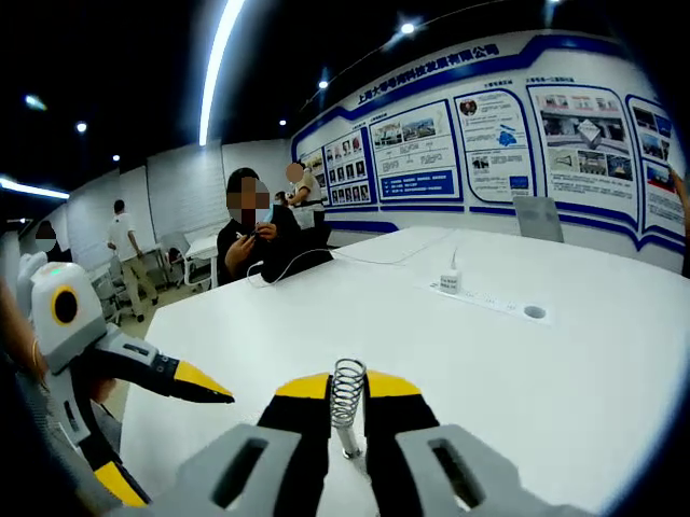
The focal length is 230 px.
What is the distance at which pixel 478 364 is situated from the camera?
21.6 cm

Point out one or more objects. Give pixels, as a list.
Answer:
- spring (347, 400)

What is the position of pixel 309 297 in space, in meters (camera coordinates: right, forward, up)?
(-0.083, 0.471, -0.067)

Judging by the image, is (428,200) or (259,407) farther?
(428,200)

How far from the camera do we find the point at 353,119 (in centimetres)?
271.8

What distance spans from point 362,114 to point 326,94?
42.28 inches

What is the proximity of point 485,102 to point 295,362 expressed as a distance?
2.300m

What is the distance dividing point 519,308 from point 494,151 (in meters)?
1.897

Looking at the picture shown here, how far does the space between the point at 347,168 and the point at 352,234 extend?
105.7 cm

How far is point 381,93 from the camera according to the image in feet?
7.175

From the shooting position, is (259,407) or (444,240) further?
(444,240)

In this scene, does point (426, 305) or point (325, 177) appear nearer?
point (426, 305)

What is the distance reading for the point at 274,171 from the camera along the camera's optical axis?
438.5cm

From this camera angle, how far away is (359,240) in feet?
11.668

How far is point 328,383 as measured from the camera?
0.290 ft

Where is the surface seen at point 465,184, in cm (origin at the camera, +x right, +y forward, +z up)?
(111.7, 187.7, 78.6)

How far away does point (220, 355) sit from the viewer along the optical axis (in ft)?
0.962

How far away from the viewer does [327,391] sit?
0.081m
